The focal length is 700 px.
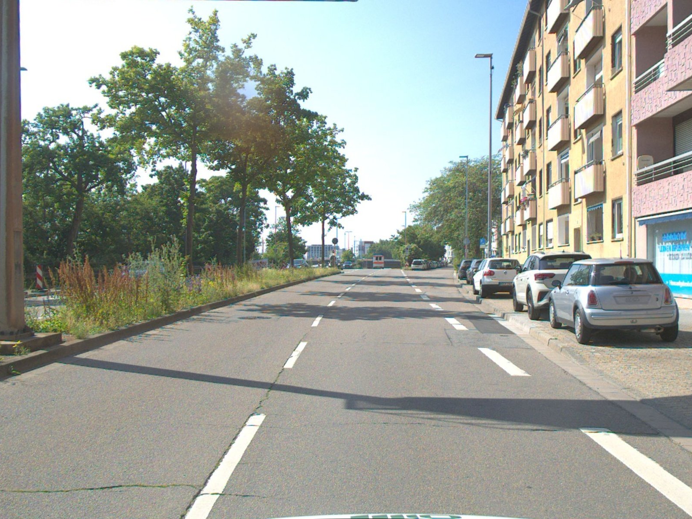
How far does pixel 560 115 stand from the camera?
34.0 m

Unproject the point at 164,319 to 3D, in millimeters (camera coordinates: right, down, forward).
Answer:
(-4004, 1273, 15586)

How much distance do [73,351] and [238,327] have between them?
15.8ft

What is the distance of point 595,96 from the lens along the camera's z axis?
25.7m

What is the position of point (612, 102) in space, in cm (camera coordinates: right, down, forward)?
(951, -536, 2464)

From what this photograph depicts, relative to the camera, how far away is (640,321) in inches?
458

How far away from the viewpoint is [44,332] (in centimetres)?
1266

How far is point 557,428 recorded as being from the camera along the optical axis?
6.40 metres

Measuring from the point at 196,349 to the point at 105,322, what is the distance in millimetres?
2200

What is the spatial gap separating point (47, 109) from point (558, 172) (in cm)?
2896

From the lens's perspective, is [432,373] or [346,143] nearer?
[432,373]

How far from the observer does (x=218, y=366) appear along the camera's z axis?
9852 mm

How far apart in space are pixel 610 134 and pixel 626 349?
1552 centimetres

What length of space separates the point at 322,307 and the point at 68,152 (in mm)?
25540

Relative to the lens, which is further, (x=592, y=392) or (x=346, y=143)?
(x=346, y=143)

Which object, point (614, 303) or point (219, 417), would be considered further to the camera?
point (614, 303)

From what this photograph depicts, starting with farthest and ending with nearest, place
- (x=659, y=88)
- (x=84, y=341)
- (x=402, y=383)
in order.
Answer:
(x=659, y=88), (x=84, y=341), (x=402, y=383)

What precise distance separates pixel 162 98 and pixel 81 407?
16.1 m

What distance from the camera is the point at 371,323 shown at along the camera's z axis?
16.6 meters

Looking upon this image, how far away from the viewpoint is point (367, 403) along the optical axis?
7.49 m

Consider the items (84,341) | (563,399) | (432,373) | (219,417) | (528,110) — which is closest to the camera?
(219,417)

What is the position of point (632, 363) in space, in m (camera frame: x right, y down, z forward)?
(4.20, 1.46, 10.09)

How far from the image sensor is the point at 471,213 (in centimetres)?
7539
